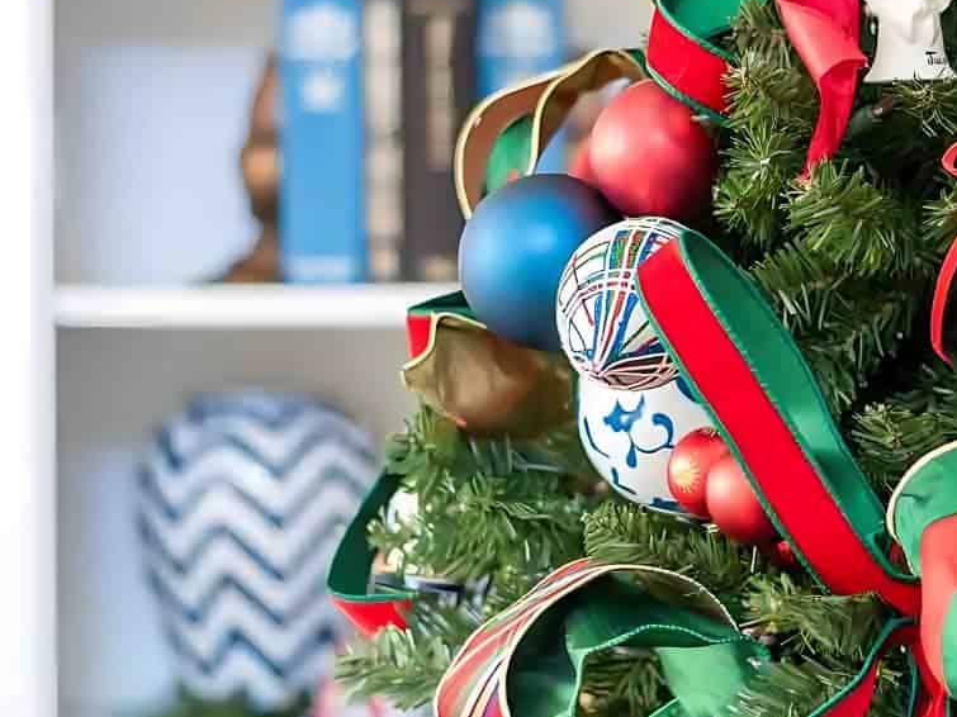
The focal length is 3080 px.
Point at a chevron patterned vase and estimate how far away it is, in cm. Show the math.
Pixel: (250, 539)
Endpoints: (236, 701), (260, 388)
Apparent size = sqrt((260 - 236)^2 + (701 - 388)^2) = 314 px
True size ≈ 25.3 cm
Distance from the camera = focal length * true size / apparent size = 3080 * 25.3 / 314 = 248.2 cm
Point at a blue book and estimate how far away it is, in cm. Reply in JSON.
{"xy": [322, 133], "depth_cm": 250.1}
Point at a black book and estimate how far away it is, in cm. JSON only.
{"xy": [434, 122], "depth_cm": 249.6}
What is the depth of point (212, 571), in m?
2.47
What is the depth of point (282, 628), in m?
2.48
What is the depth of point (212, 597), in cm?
247.4
